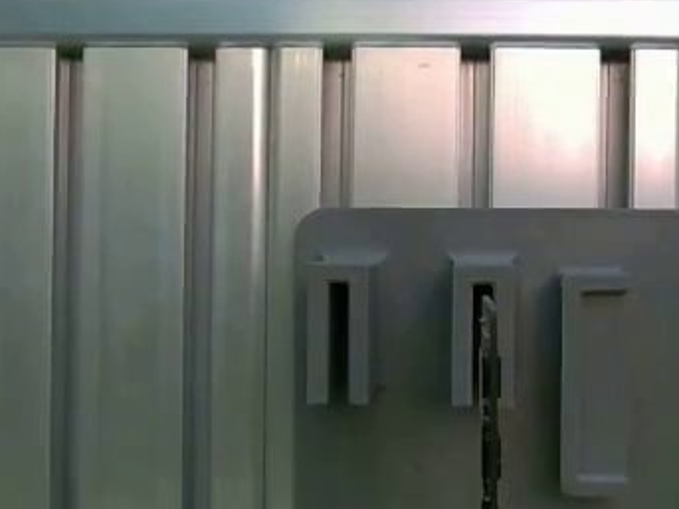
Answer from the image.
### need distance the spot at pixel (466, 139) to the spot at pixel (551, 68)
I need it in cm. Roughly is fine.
3

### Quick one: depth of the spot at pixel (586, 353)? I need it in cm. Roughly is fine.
20

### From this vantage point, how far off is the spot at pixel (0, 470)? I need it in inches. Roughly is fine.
10

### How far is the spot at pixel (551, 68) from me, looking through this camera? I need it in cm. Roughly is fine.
21

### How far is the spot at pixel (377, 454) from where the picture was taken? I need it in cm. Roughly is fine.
22

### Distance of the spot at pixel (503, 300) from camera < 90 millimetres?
no

